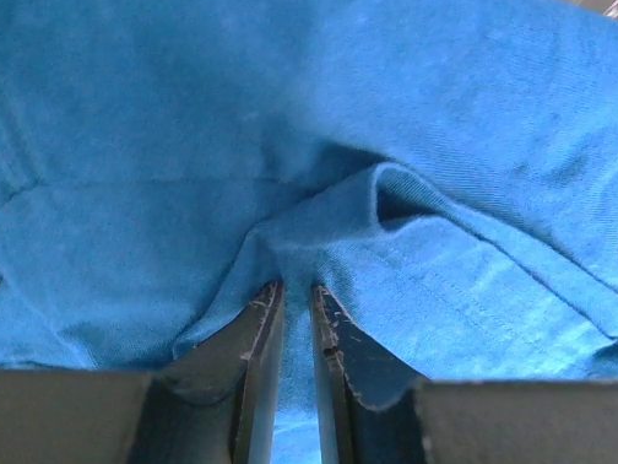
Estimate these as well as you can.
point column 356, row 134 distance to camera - 13.8 cm
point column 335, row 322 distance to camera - 11.1 cm
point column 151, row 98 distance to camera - 12.1 cm
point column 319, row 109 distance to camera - 13.2 cm
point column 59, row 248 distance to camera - 13.0 cm
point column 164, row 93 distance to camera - 12.2 cm
